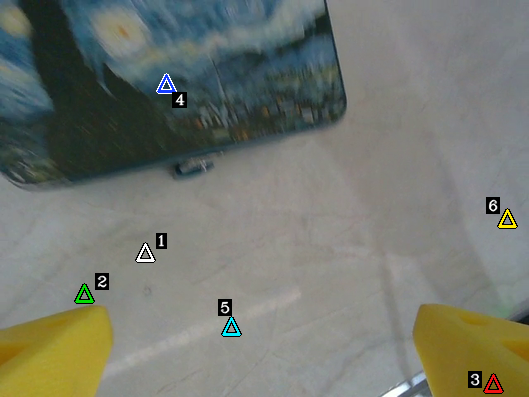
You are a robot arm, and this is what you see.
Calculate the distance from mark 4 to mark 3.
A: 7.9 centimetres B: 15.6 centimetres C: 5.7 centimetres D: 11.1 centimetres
B
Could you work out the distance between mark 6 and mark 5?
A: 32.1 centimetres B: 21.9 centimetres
A
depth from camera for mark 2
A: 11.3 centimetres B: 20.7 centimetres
B
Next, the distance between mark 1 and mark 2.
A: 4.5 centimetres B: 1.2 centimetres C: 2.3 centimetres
A
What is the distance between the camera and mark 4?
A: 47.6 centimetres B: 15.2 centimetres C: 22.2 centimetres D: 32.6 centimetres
B
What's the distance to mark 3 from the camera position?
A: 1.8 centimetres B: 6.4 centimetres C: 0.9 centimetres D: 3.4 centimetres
B
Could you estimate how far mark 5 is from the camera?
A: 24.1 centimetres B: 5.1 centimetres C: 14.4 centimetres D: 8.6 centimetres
A
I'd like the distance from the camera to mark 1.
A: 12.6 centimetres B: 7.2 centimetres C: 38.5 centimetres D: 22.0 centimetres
D
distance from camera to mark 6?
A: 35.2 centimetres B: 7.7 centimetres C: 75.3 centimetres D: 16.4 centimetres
A
